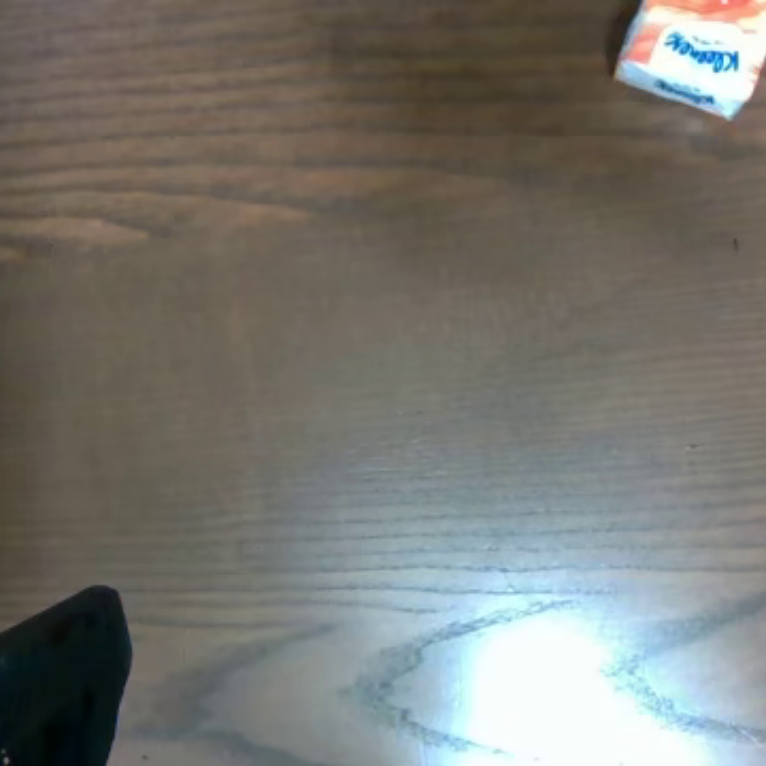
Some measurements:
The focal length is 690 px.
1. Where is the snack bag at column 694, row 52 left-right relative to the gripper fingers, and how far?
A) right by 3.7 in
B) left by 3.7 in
A
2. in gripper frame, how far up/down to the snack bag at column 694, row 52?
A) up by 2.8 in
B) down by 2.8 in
A
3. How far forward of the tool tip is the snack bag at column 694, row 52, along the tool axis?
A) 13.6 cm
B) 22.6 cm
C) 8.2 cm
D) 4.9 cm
B
